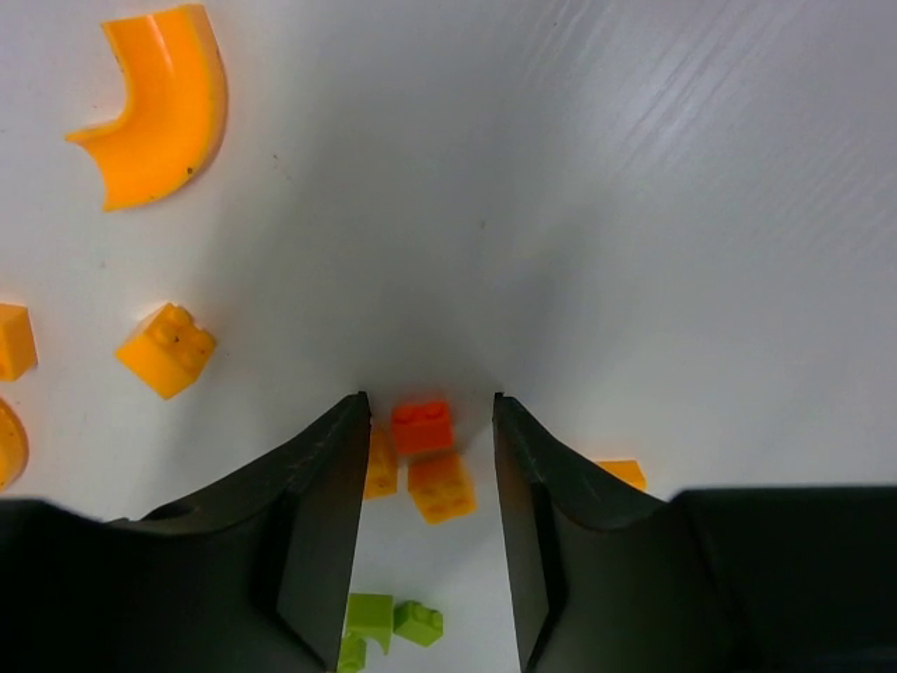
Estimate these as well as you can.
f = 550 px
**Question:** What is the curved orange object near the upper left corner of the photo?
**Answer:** A curved plastic toy piece

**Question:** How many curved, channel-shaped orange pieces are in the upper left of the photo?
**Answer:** There is one such piece.

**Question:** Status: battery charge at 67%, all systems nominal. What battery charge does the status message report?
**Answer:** The reported battery charge is 67%.

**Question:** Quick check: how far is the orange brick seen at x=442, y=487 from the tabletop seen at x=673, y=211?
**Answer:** approximately 9.6cm

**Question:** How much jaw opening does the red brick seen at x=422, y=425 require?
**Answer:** approximately 1.7cm

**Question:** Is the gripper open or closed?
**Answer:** It is open.

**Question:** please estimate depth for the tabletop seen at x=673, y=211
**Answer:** approximately 12.9cm

